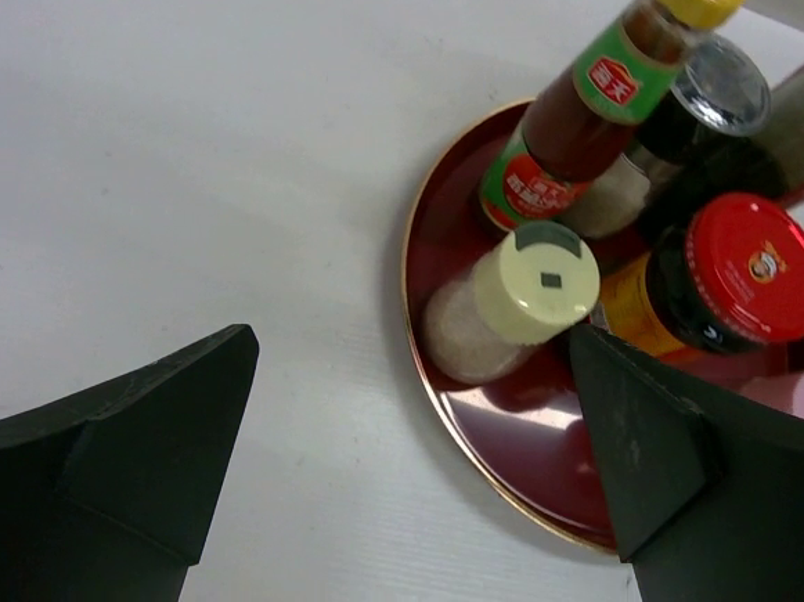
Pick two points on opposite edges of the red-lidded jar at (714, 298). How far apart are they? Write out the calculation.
Physical size ≈ 5.9 cm
Opposite edges: (668, 232), (750, 349)
Size in the image = √((750 - 668)² + (349 - 232)²) = 143 px
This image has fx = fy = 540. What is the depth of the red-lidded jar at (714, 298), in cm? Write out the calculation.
Depth = focal length × physical size / size in the image = 540 × 5.9 / 143 = 22.3 cm
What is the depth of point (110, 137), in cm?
30.9
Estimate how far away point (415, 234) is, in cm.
32.5
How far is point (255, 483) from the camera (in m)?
0.269
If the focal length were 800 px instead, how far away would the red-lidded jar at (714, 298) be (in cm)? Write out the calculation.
Depth = focal length × physical size / size in the image = 800 × 5.9 / 143 = 33.0 cm
